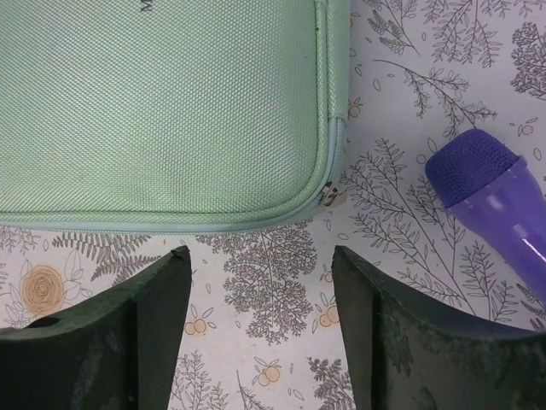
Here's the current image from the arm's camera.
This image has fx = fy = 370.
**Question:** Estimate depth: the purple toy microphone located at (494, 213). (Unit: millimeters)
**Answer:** About 199 mm from the camera.

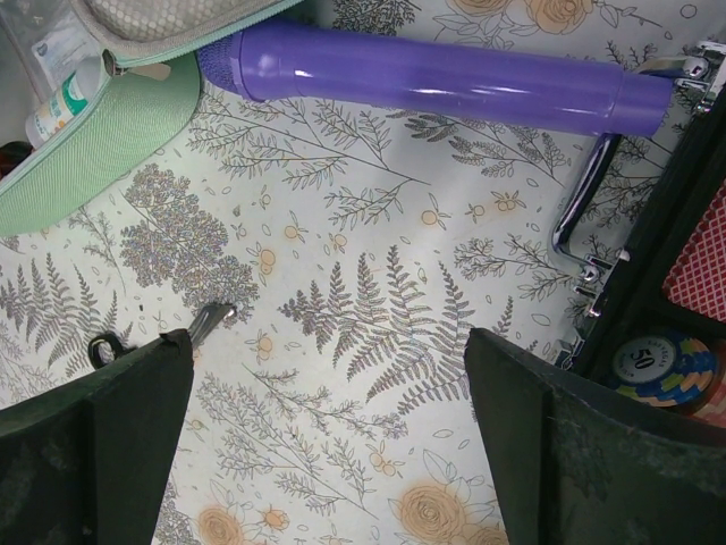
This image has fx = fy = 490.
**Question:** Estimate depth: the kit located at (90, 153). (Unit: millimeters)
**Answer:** About 290 mm from the camera.

